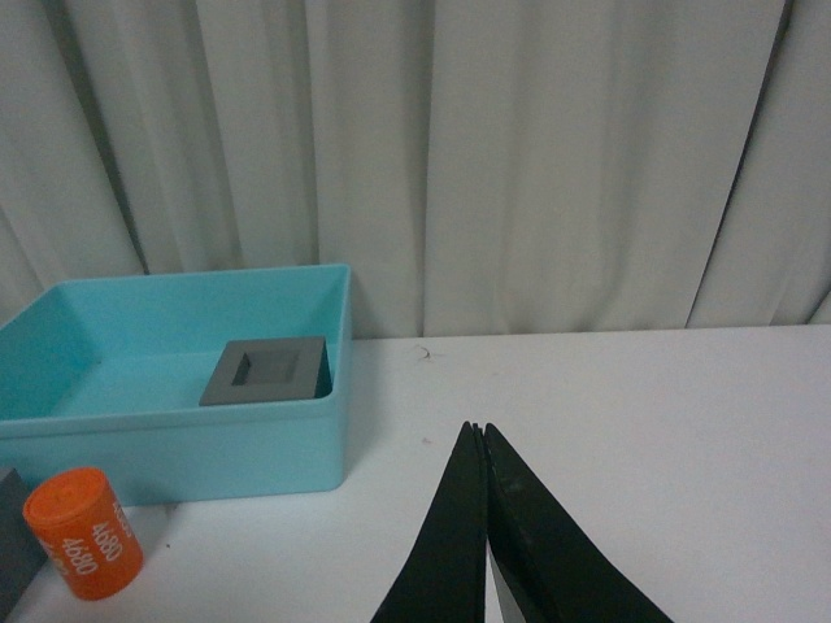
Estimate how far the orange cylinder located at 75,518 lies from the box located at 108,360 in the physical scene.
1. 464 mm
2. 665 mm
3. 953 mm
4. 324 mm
4

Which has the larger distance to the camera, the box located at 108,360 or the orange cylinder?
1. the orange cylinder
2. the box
2

